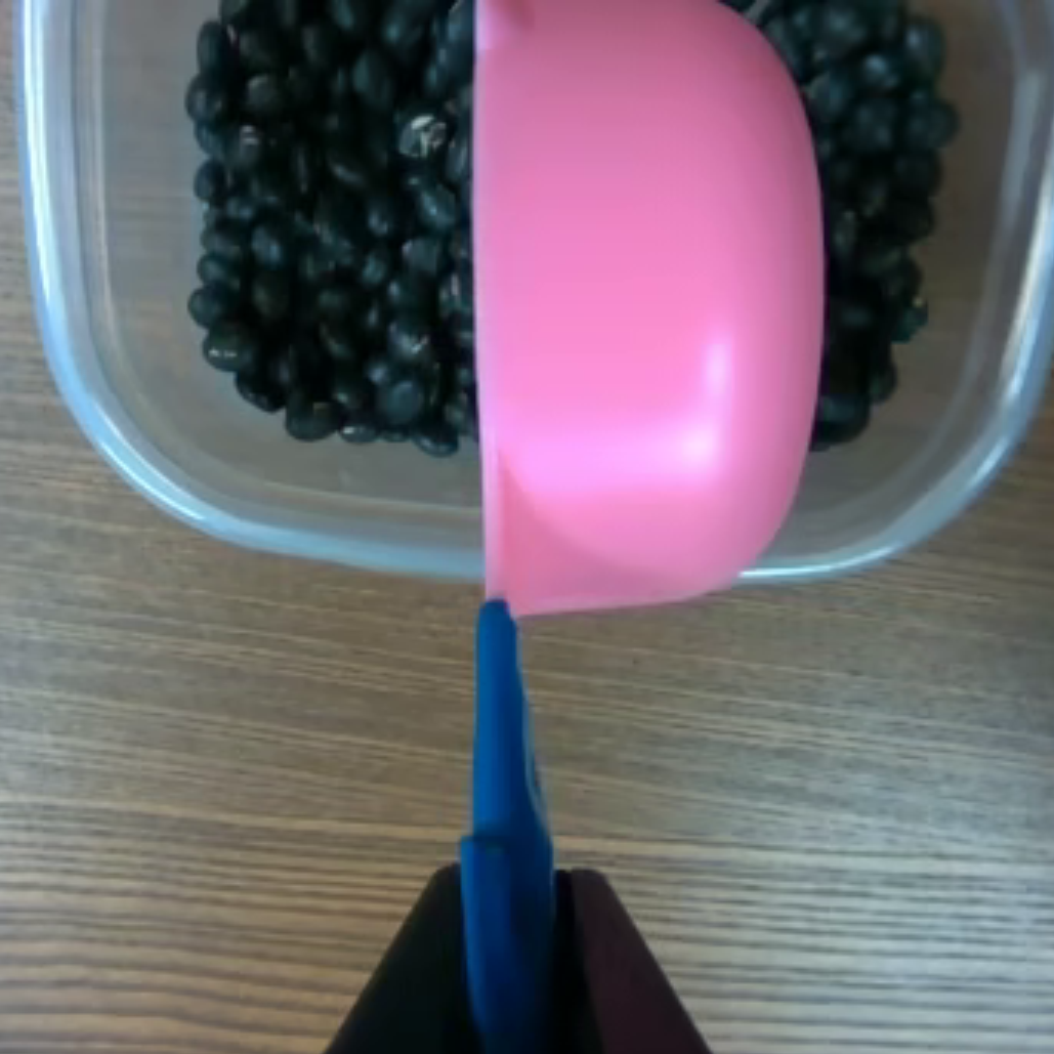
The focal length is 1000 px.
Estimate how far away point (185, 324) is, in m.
0.182
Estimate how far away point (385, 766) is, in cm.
26.2
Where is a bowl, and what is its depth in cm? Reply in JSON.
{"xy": [354, 505], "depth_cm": 17.2}
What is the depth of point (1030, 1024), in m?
0.294
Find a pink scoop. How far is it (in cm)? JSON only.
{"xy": [646, 188], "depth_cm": 10.4}
